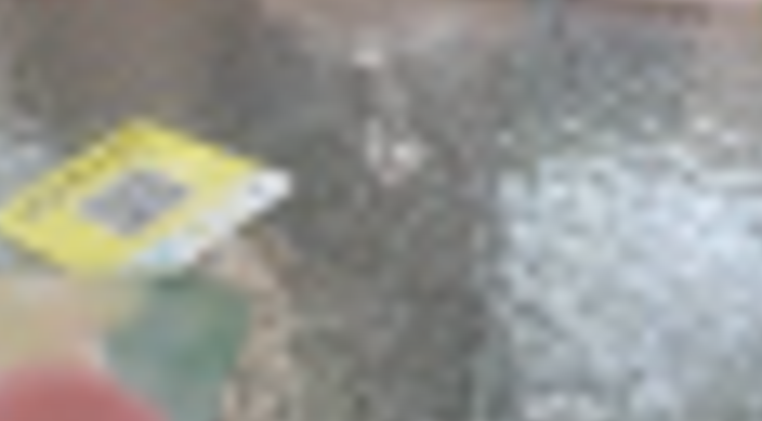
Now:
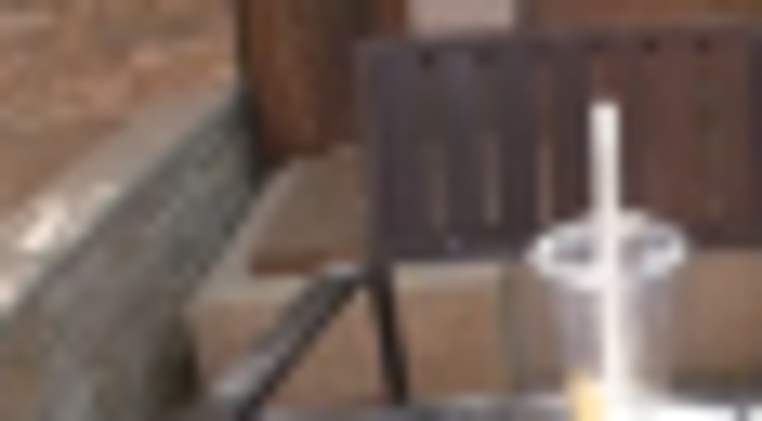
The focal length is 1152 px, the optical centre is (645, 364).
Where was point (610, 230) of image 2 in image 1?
out of view
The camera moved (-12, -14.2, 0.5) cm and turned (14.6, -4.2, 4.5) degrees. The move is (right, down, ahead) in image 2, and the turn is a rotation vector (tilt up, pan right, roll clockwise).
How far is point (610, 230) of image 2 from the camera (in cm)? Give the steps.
In image 1: out of view, so can't triangulate
Estimated depth ≈ 66.1 cm
